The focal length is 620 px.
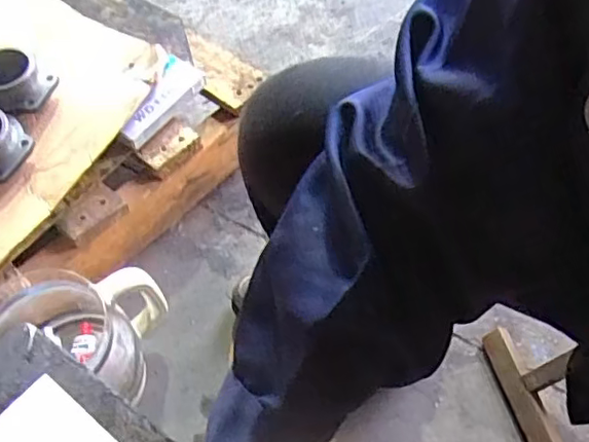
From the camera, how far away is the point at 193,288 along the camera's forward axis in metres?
0.852

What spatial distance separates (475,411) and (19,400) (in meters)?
0.523

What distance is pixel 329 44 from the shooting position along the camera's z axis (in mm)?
1178

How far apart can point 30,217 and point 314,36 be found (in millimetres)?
669

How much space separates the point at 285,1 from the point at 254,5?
6.2 centimetres

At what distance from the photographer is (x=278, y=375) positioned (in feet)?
0.996

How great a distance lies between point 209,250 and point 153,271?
85 millimetres

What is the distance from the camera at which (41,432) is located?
45.4 centimetres

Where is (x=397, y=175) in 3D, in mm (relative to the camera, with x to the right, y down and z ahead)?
(46, -20, 281)

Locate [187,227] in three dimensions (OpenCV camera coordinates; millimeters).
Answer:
(-157, 11, 905)

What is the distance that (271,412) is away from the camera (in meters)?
0.300

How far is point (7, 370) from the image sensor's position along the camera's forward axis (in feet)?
1.608

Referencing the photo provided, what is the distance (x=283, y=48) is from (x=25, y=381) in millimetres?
849

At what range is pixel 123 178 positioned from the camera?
973mm

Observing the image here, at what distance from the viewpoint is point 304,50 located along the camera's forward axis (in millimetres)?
1175

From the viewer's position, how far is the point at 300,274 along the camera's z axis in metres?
0.306

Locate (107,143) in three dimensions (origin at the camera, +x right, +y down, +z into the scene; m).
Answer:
(-0.246, -0.100, 0.815)

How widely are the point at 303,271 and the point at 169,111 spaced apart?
0.620 m
